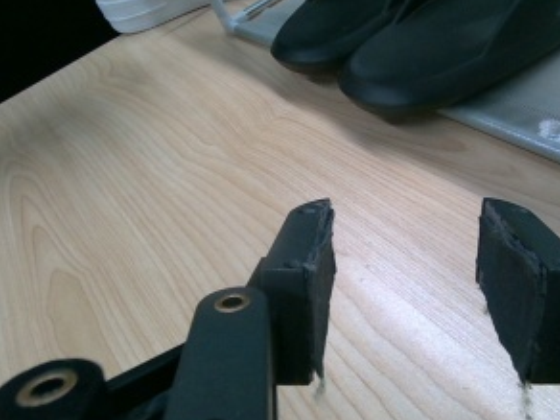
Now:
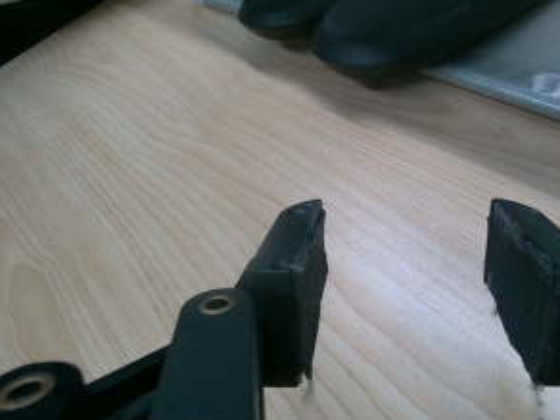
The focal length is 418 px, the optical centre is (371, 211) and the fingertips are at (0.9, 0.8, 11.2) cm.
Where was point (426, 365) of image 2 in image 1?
[437, 380]
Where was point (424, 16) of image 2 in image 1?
[444, 63]
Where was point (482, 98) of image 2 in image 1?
[493, 139]
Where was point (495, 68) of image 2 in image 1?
[506, 112]
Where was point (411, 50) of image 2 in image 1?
[430, 93]
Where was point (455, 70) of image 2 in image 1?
[469, 112]
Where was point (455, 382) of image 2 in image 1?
[462, 397]
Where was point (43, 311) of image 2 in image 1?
[79, 315]
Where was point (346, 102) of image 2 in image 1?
[367, 135]
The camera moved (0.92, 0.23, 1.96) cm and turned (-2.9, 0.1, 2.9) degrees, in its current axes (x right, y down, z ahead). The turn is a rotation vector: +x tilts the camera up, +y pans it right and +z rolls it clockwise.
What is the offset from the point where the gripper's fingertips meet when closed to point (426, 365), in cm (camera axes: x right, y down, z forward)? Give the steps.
Same point in image 1: (437, 380)
Lens distortion: small
With the camera's turn undone = (437, 380) rotated by (2.9, -0.1, -2.9) degrees = (443, 352)
Parallax in x = 443 − 426 = 17 px
Pixels from centre = 443 − 371 = 72 px
Depth = (focal length × move right − pixels from centre × move ahead) / parallax = (418 × 0.92 − 72 × 1.96) / 17 = (384.56 − 141.12) / 17 = 243.44 / 17 = 14.3 cm
Right of the camera = (x − centre x) × depth / focal length = (426 − 371) × 14.3 / 418 = 1.9 cm
Down from the camera = (y − centre y) × depth / focal length = (365 − 211) × 14.3 / 418 = 5.3 cm
Offset = (right, down, depth) − fingertips = (1.9, 5.3, 14.3) − (0.9, 0.8, 11.2) = (1.0, 4.5, 3.1) cm
Would closing now pinch that exact spot? no
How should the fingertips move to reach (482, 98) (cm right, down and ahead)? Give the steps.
Same point in image 1: (493, 139)
Lens distortion: small
With the camera's turn undone = (493, 139) rotated by (2.9, -0.1, -2.9) degrees = (489, 111)
Parallax in y = 111 − 98 = 13 px
Pixels from centre = 111 − 211 = -100 px
Depth = (focal length × move down − pixels from centre × move ahead) / parallax = (418 × 0.23 − (-100) × 1.96) / 13 = (96.14 − (-196)) / 13 = 292.14 / 13 = 22.5 cm
Right of the camera = (x − centre x) × depth / focal length = (482 − 371) × 22.5 / 418 = 6.0 cm
Down from the camera = (y − centre y) × depth / focal length = (98 − 211) × 22.5 / 418 = -6.1 cm
Offset = (right, down, depth) − fingertips = (6.0, -6.1, 22.5) − (0.9, 0.8, 11.2) = (5.1, -6.9, 11.3) cm
Would closing now pinch that exact spot? no
